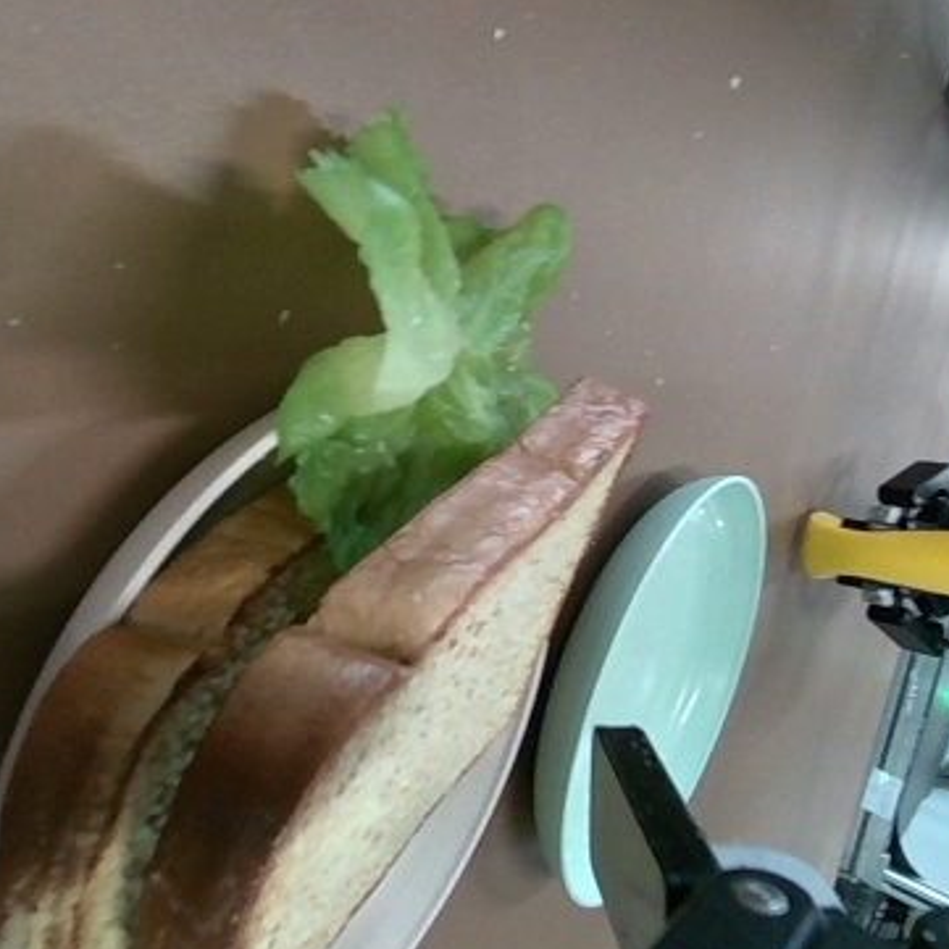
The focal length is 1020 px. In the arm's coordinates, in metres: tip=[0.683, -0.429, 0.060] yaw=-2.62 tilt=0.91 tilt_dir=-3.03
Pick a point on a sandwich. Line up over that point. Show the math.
Sandwich: at (377, 747)
Where the gripper would land: (219, 700)
Gap right in the image ≈ 0.012 m
Gap up in the image ≈ -0.005 m
Image right, in the arm's axes = (cos(yaw), sin(yaw)) = (cos(-2.62), sin(-2.62)) = (-0.867, -0.498)
Image up, in the arm's axes = (-sin(yaw), cos(yaw)) = (0.498, -0.867)
Move = gap right * image right + gap up * image up = 0.012 * (-0.867, -0.498) + (-0.005) * (0.498, -0.867) = (-0.013, -0.002) m
Goal = tip + move = (0.683, -0.429) + (-0.013, -0.002) = (0.670, -0.431) m
Length of the move = sqrt((-0.013)^2 + (-0.002)^2) = 0.013 m
Lined up already (within 0.02 m)? 0.013 < 0.02, so yes
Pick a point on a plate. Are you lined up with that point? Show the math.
Plate: at (109, 603)
Where the gripper would land: (219, 700)
Gap right in the image ≈ -0.003 m
Gap up in the image ≈ 0.010 m
Image right, in the arm's axes = (cos(yaw), sin(yaw)) = (cos(-2.62), sin(-2.62)) = (-0.867, -0.498)
Image up, in the arm's axes = (-sin(yaw), cos(yaw)) = (0.498, -0.867)
Move = gap right * image right + gap up * image up = -0.003 * (-0.867, -0.498) + 0.010 * (0.498, -0.867) = (0.008, -0.007) m
Goal = tip + move = (0.683, -0.429) + (0.008, -0.007) = (0.691, -0.436) m
Length of the move = sqrt(0.008^2 + (-0.007)^2) = 0.011 m
Lined up (within 0.02 m)? 0.011 < 0.02, so yes
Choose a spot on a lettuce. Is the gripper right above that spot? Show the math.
Lettuce: at (416, 340)
Where the gripper would land: (219, 700)
Gap right in the image ≈ 0.067 m
Gap up in the image ≈ 0.044 m
Image right, in the arm's axes = (cos(yaw), sin(yaw)) = (cos(-2.62), sin(-2.62)) = (-0.867, -0.498)
Image up, in the arm's axes = (-sin(yaw), cos(yaw)) = (0.498, -0.867)
Move = gap right * image right + gap up * image up = 0.067 * (-0.867, -0.498) + 0.044 * (0.498, -0.867) = (-0.036, -0.072) m
Goal = tip + move = (0.683, -0.429) + (-0.036, -0.072) = (0.647, -0.501) m
Length of the move = sqrt((-0.036)^2 + (-0.072)^2) = 0.080 m
Lined up (within 0.02 m)? 0.080 >= 0.02, so no
